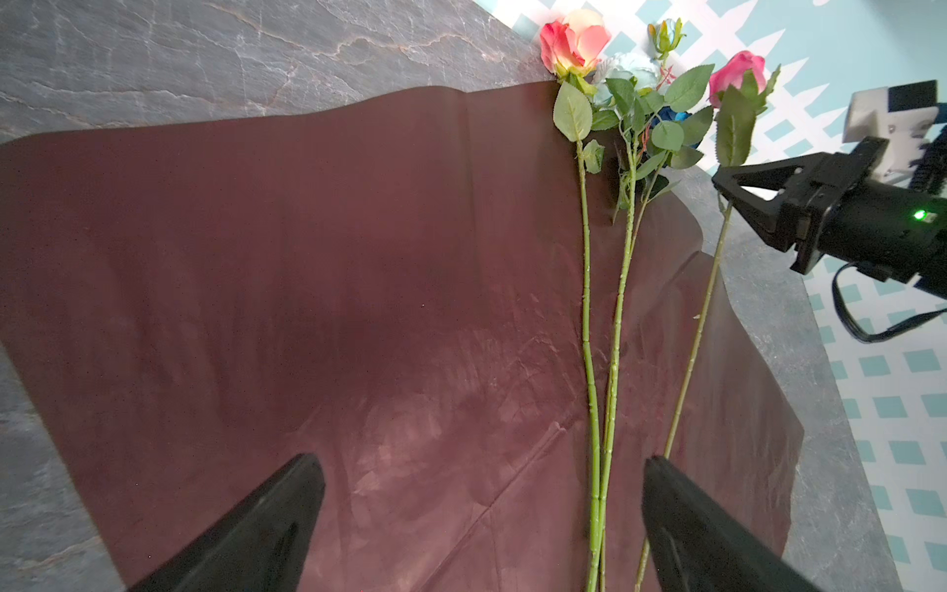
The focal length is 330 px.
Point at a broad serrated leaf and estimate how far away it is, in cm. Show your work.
Pixel: (570, 109)
Edges: (553, 110), (592, 116)
Span in the image = sqrt((592 - 553)**2 + (116 - 110)**2) = 39 px
Actual span ~ 4.2 cm
Distance from the camera = focal length * actual span / span in the image = 330 * 4.2 / 39 = 35.5 cm
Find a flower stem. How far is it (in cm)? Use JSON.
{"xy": [587, 247], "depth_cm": 32.7}
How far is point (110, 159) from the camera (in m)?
0.169
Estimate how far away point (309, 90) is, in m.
0.237
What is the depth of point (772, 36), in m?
0.415
